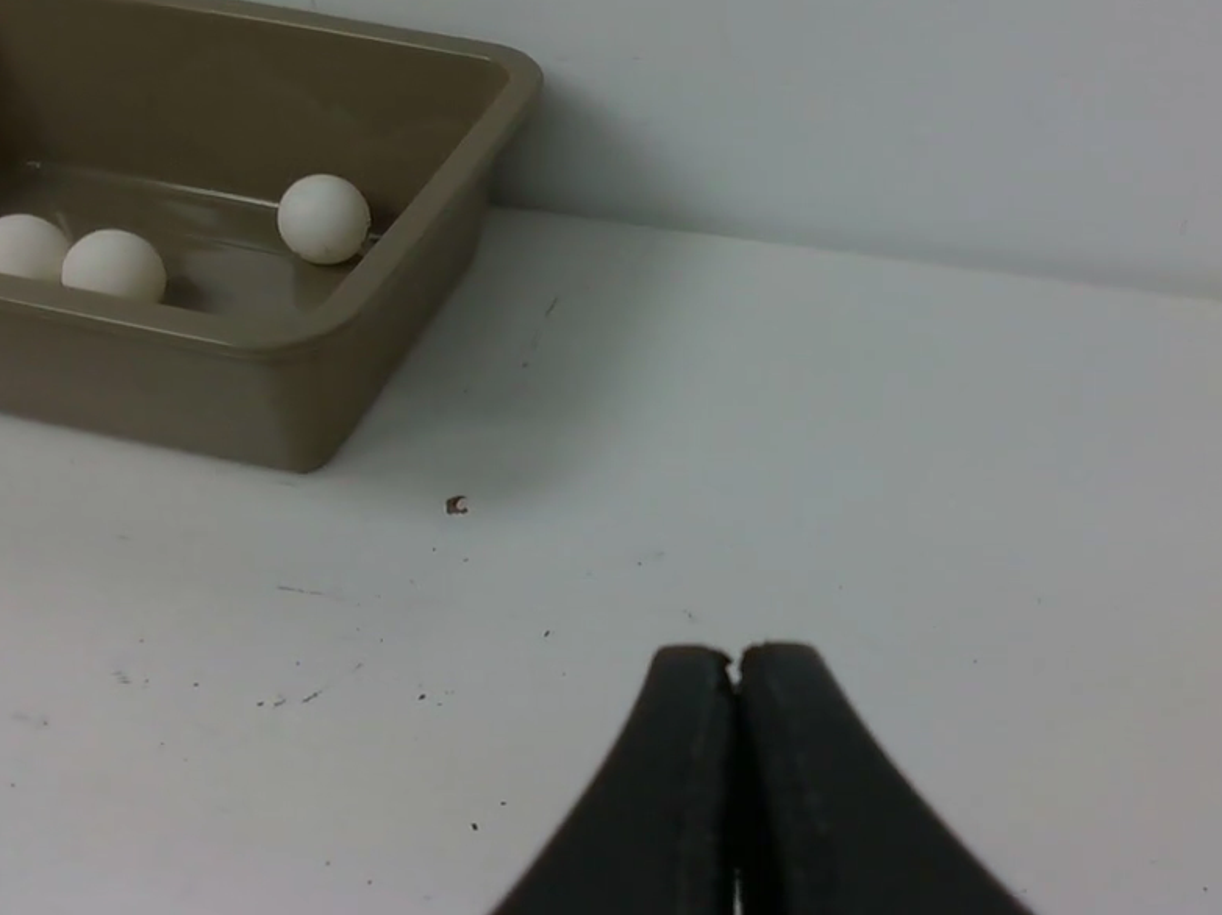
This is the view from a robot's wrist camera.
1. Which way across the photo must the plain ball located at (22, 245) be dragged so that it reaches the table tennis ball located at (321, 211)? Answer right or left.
Right
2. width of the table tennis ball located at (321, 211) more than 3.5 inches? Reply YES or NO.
NO
